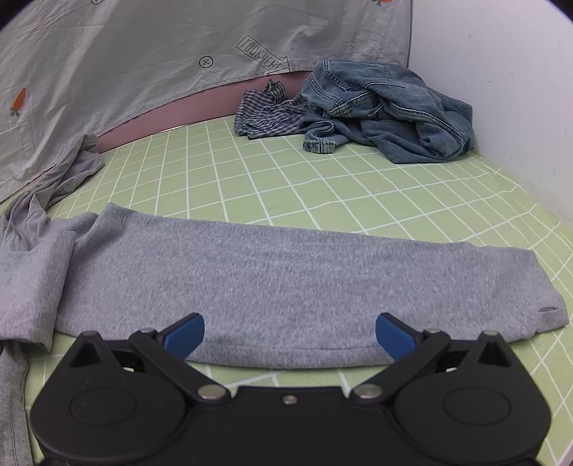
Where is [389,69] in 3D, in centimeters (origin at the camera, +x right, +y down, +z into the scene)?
(18.2, -33.6, 39.2)

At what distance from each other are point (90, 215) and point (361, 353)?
29.9 centimetres

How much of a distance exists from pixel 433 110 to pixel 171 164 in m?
0.397

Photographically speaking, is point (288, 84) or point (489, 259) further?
point (288, 84)

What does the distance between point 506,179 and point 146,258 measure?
1.626ft

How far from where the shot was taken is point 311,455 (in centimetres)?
3.8

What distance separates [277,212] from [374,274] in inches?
4.40

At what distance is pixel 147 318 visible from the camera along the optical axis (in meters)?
0.171

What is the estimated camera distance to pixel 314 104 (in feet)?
1.196

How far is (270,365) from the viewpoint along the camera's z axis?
0.146m

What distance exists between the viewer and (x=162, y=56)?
0.379 metres

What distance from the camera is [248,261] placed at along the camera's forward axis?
209 mm

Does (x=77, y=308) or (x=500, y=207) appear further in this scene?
(x=500, y=207)

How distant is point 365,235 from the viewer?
0.735 ft

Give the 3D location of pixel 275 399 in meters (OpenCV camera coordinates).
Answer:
(-0.004, 0.034, 0.053)

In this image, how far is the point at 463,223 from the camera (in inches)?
9.47

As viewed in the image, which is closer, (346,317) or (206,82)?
(346,317)

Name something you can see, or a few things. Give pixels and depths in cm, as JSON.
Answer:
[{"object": "sleeve", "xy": [287, 283], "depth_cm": 19.3}]
